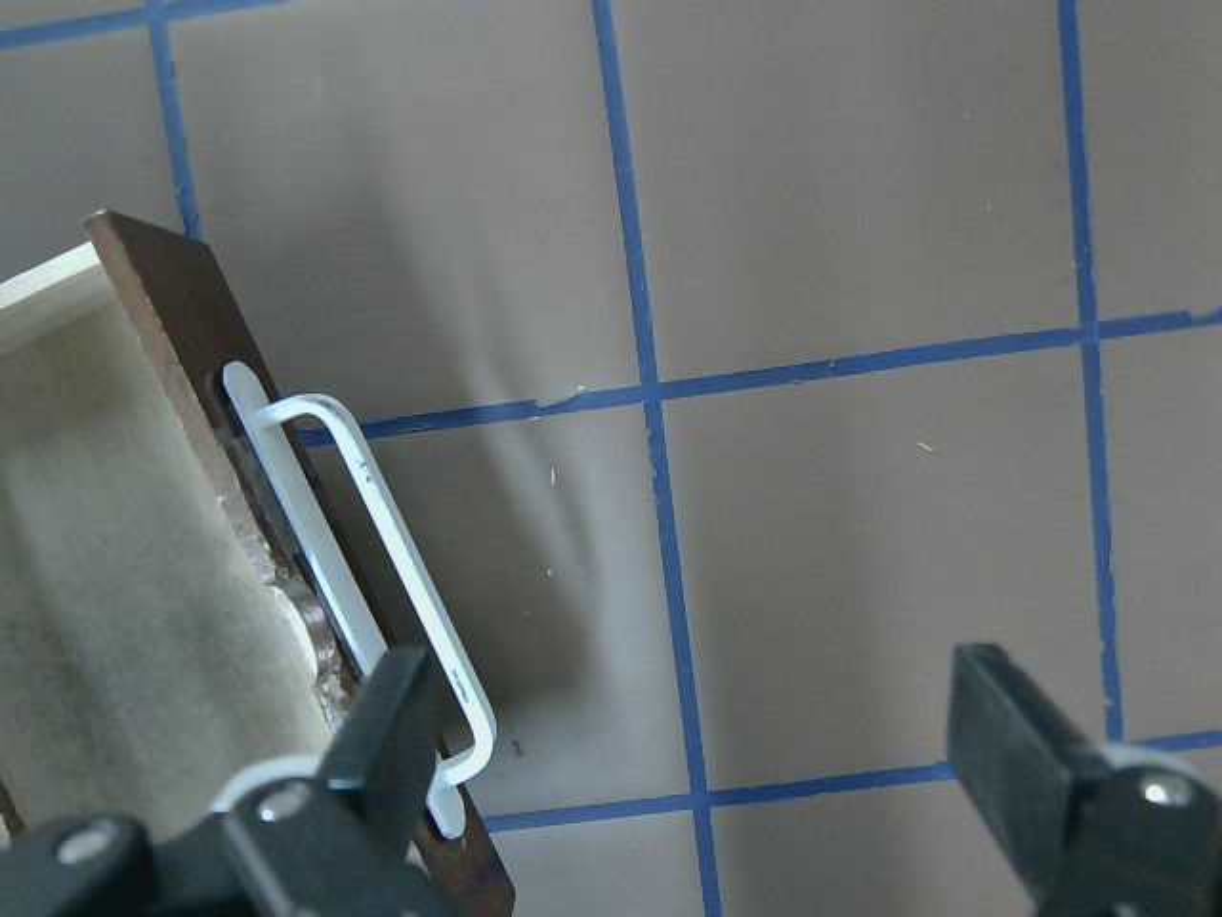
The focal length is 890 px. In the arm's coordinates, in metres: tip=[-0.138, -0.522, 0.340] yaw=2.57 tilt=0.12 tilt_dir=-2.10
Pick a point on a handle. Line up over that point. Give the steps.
Handle: pixel (260, 415)
Going straight down, the gripper lands at: (664, 474)
Gap right in the image ~ -0.154 m
Gap up in the image ~ 0.040 m
Image right, in the arm's axes = (cos(yaw), sin(yaw)) = (cos(2.57), sin(2.57)) = (-0.841, 0.541)
Image up, in the arm's axes = (-sin(yaw), cos(yaw)) = (-0.541, -0.841)
Move = gap right * image right + gap up * image up = -0.154 * (-0.841, 0.541) + 0.040 * (-0.541, -0.841) = (0.108, -0.117) m
Goal = tip + move = (-0.138, -0.522) + (0.108, -0.117) = (-0.030, -0.639) m
Length of the move = sqrt(0.108**2 + (-0.117)**2) = 0.159 m
Lined up already (within 0.02 m)? 0.159 >= 0.02, so no
